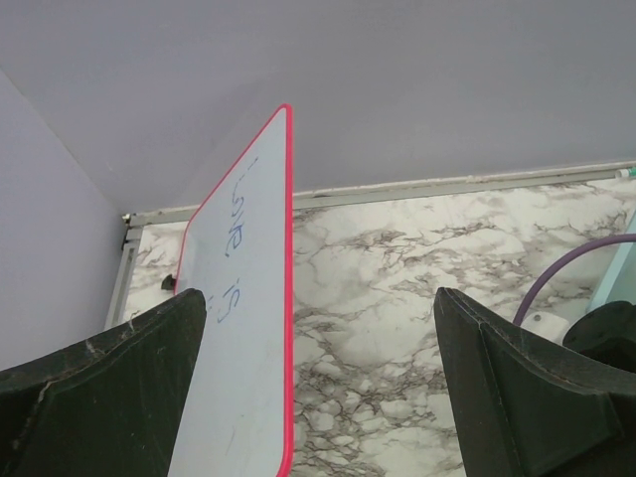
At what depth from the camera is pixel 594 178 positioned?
702 millimetres

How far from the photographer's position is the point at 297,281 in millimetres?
652

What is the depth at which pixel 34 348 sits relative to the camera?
54.6 centimetres

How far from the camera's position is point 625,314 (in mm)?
280

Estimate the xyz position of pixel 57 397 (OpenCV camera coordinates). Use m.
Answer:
(-0.042, 0.026, 0.072)

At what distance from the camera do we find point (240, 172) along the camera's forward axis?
57.8 cm

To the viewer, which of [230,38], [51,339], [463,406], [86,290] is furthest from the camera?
[86,290]

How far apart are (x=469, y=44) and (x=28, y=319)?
0.650 metres

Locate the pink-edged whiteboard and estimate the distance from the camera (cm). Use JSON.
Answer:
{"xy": [246, 329], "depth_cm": 40.0}

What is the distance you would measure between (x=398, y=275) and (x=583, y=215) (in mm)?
318

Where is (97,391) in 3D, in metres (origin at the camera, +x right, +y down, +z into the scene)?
(-0.042, 0.029, 0.084)

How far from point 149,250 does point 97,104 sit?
9.31 inches

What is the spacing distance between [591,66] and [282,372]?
0.579 meters

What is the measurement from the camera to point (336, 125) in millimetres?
640

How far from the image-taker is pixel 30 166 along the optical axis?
1.900ft

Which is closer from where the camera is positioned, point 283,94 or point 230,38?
point 230,38

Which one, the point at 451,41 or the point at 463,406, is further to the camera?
the point at 451,41

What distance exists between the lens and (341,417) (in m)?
0.530
